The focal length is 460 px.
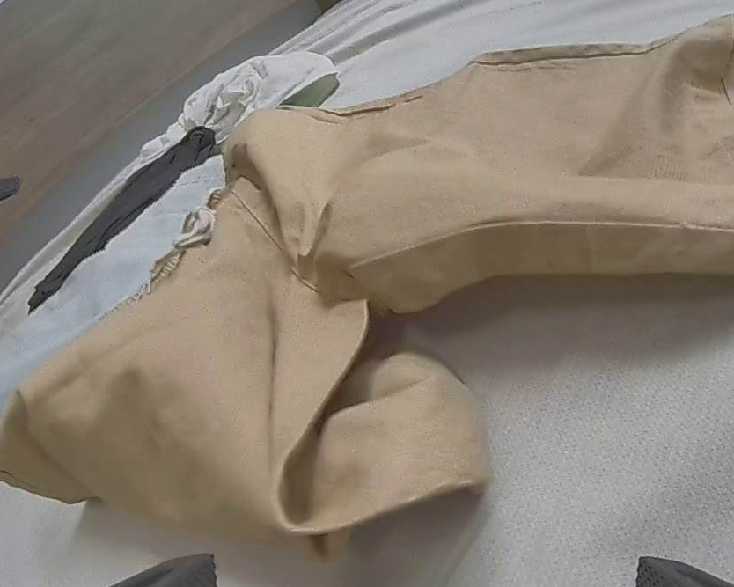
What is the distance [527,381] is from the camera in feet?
0.500

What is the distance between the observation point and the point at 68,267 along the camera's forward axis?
1.696 ft

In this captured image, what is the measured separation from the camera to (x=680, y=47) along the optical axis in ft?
0.667

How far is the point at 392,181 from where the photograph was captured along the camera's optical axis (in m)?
0.193

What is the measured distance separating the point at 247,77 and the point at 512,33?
0.375 metres

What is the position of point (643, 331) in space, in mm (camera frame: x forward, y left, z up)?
(138, -94, -12)

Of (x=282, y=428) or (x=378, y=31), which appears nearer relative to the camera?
(x=282, y=428)

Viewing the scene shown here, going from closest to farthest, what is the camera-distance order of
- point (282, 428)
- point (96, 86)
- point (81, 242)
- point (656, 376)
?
point (656, 376) < point (282, 428) < point (81, 242) < point (96, 86)

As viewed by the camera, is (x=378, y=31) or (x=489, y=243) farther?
(x=378, y=31)

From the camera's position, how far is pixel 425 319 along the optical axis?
7.88 inches

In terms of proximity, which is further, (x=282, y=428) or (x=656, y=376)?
(x=282, y=428)

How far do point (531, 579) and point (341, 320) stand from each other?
11.4 cm

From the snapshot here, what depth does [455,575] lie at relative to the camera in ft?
0.386

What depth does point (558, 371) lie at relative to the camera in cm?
14.7

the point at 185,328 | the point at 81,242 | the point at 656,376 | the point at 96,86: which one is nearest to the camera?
the point at 656,376

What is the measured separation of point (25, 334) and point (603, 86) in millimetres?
578

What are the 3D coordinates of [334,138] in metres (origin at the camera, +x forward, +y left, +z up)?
(0.380, 0.028, 0.131)

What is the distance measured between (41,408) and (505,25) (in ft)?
1.699

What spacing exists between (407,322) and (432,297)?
3.6cm

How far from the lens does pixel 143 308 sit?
18.8 centimetres

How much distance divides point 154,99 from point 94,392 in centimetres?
105.0

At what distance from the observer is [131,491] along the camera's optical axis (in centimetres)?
17.2

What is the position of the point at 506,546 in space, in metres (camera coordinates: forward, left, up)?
(0.116, -0.039, -0.073)
